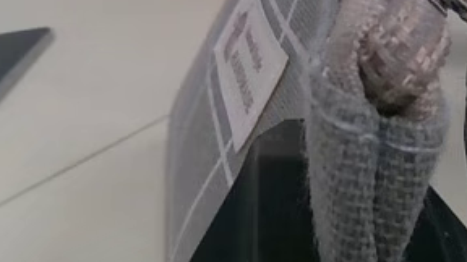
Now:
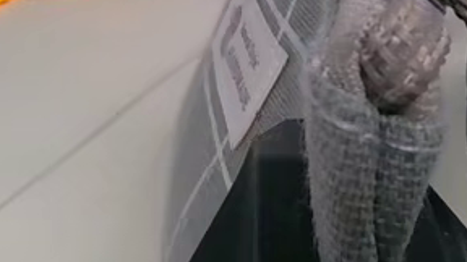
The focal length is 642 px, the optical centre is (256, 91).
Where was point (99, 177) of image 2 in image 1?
hidden
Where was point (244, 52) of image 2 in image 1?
moved
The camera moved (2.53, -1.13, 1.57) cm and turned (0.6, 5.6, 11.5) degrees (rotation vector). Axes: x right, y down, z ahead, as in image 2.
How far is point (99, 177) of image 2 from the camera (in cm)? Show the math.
Match in image 1: hidden, so can't triangulate
Depth by eye: about 25.8 cm
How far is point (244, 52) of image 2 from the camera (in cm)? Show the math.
Match in image 1: it moved, so can't triangulate
Depth by eye: about 13.8 cm
